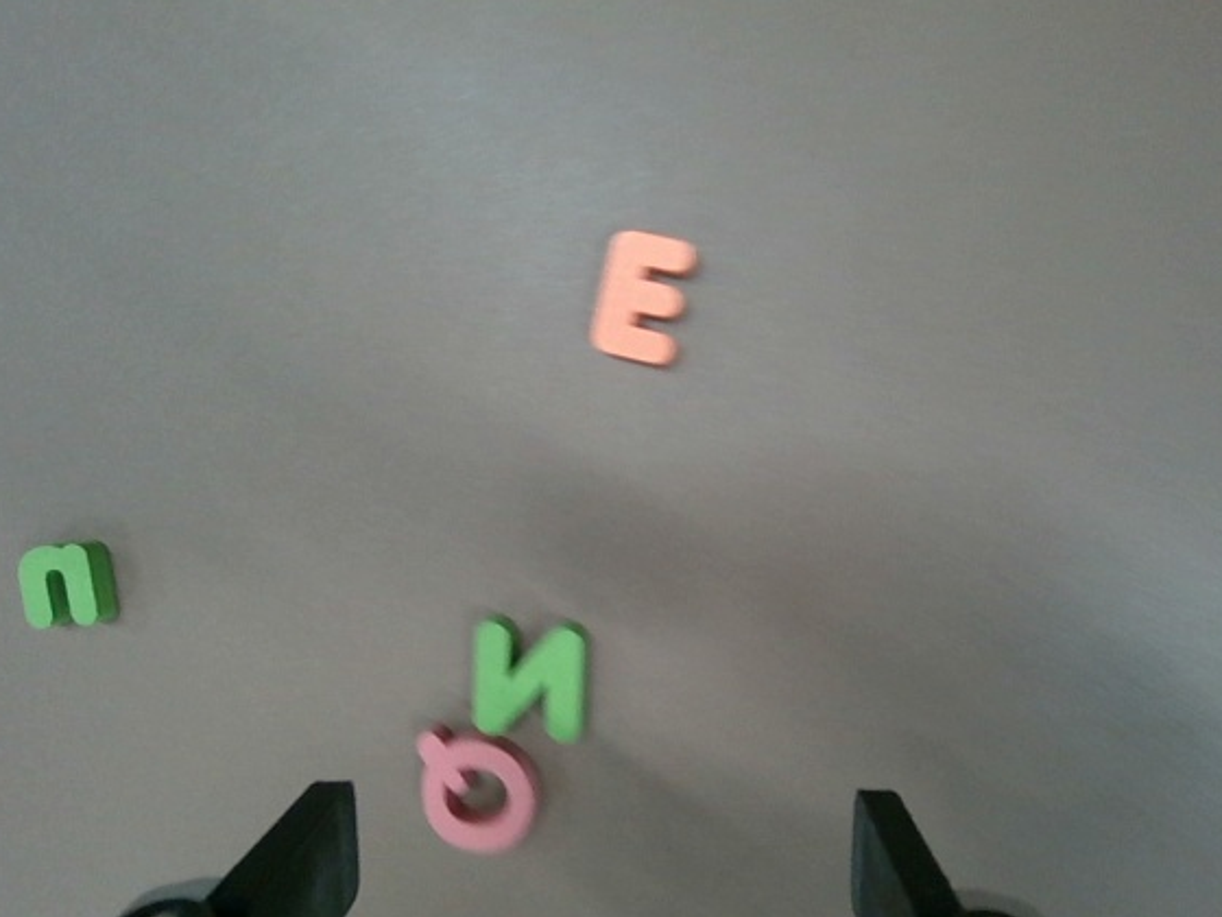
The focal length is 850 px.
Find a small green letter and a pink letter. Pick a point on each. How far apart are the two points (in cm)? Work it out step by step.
Small green letter: pixel (64, 577), depth ≈ 24.3 cm
Pink letter: pixel (457, 756), depth ≈ 23.6 cm
Offset in the image plane ≈ 12.6 cm
Depth offset = 24.3 − 23.6 = 0.7 cm
Total distance = √(offset in the image plane² + depth offset²) = √(12.6² + 0.7²) = 12.6 cm
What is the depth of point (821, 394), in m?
0.22
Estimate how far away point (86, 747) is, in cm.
25.7
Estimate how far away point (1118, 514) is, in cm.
21.6
